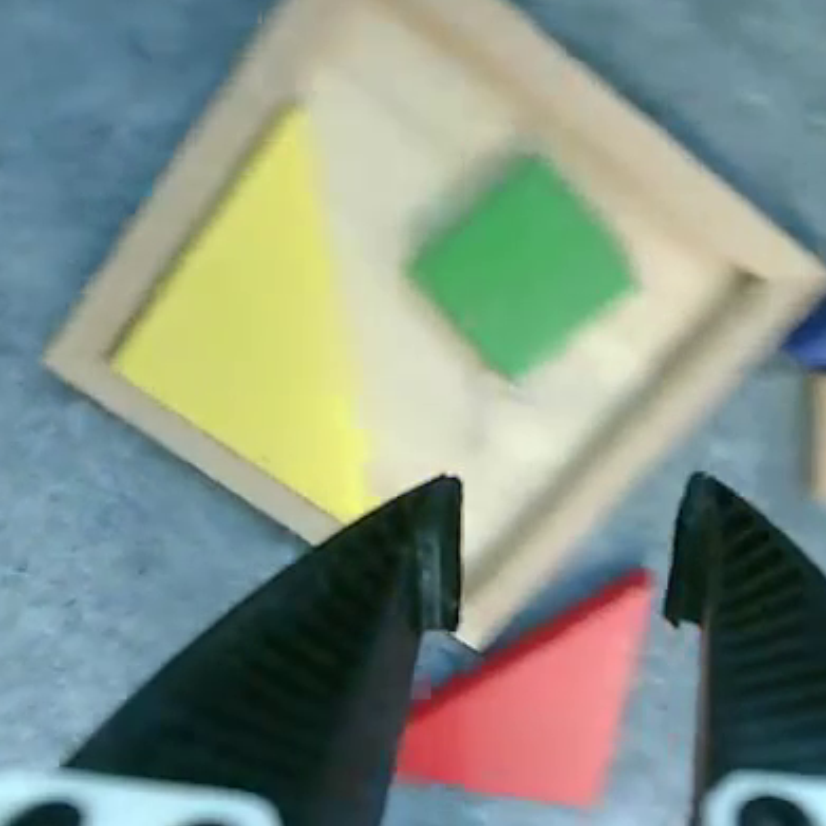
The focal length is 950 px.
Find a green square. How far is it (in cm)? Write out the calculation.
Location: (529, 265)
Endpoints: (456, 328), (590, 209)
Size in the image = √((590 - 456)² + (328 - 209)²) = 179 px
True size ≈ 3.7 cm
Depth = focal length × true size / size in the image = 950 × 3.7 / 179 = 19.6 cm
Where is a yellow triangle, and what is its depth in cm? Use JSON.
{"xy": [237, 347], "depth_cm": 20.5}
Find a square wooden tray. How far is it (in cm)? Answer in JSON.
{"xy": [421, 74], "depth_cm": 19.2}
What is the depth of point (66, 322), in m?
0.212
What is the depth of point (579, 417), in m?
0.216
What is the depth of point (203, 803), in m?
0.074
